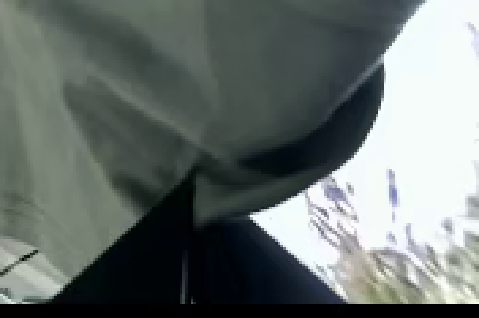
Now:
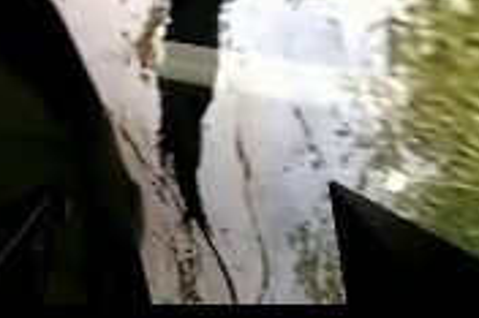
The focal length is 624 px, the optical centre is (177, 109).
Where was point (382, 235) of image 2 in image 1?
on the gripper
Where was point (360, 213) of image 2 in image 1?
on the gripper
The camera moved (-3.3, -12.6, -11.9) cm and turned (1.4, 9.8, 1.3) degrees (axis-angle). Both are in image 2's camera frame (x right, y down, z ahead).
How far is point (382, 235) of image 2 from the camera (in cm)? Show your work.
Match in image 1: it moves with the camera, so can't triangulate
Depth ~ 13.1 cm
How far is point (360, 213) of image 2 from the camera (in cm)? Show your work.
Match in image 1: it moves with the camera, so can't triangulate
Depth ~ 14.3 cm
